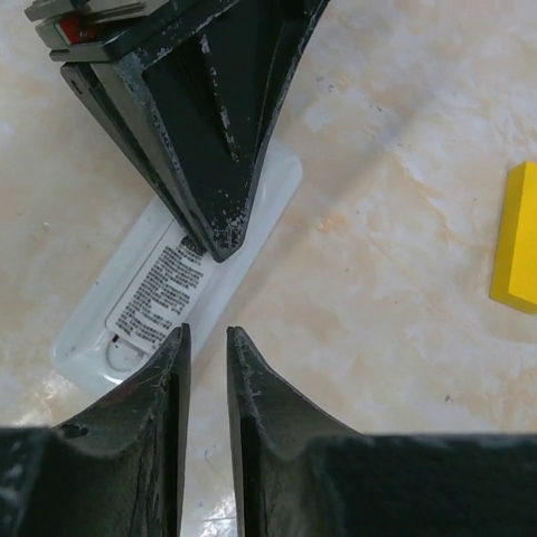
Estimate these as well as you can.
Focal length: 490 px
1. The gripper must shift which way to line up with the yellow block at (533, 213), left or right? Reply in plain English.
Confirmed: right.
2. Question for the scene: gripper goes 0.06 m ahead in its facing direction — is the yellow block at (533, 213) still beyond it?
yes
